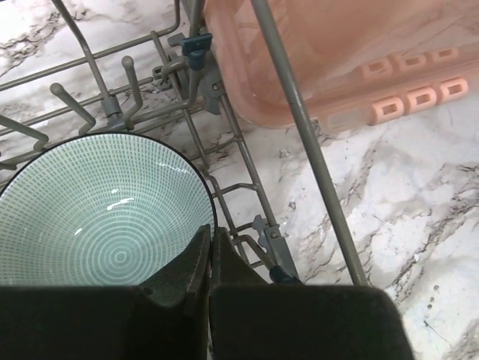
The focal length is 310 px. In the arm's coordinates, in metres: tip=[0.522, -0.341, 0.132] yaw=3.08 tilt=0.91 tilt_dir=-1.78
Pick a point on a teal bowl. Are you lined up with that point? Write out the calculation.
Teal bowl: at (107, 206)
Going straight down, the gripper lands at: (195, 219)
Gap right in the image ~ -0.061 m
Gap up in the image ~ 0.012 m
Image right, in the arm's axes = (cos(yaw), sin(yaw)) = (cos(3.08), sin(3.08)) = (-0.998, 0.062)
Image up, in the arm's axes = (-sin(yaw), cos(yaw)) = (-0.062, -0.998)
Move = gap right * image right + gap up * image up = -0.061 * (-0.998, 0.062) + 0.012 * (-0.062, -0.998) = (0.060, -0.016) m
New position = tip + move = (0.522, -0.341) + (0.060, -0.016) = (0.582, -0.357) m
Length of the move = sqrt(0.060**2 + (-0.016)**2) = 0.062 m
Lined up (within 0.02 m)? 0.062 >= 0.02, so no
